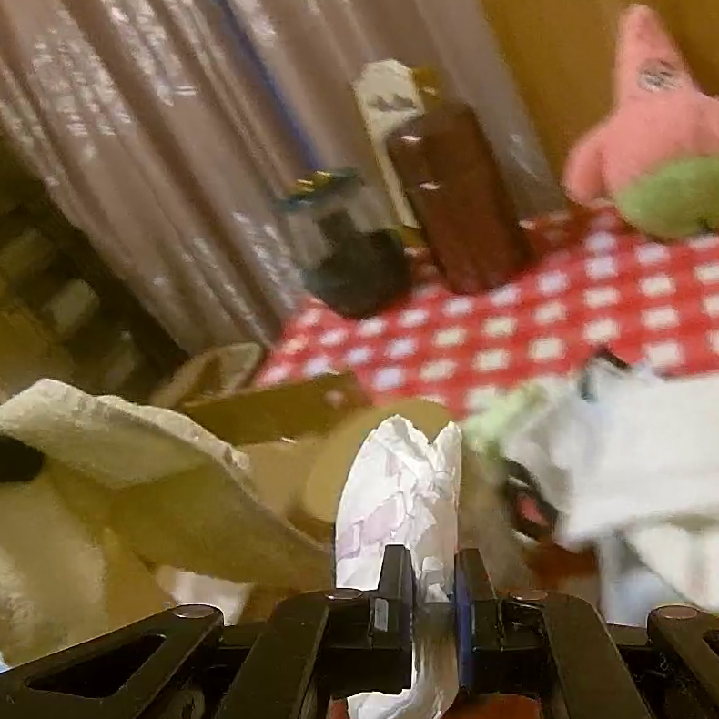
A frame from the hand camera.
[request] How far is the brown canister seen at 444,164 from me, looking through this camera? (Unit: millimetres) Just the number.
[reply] 681
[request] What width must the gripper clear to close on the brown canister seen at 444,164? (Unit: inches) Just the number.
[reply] 4.0
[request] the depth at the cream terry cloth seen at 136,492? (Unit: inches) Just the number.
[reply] 10.5
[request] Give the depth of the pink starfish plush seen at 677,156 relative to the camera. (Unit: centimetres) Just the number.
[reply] 59.3
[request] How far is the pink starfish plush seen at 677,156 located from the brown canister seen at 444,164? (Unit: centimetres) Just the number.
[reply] 23.9
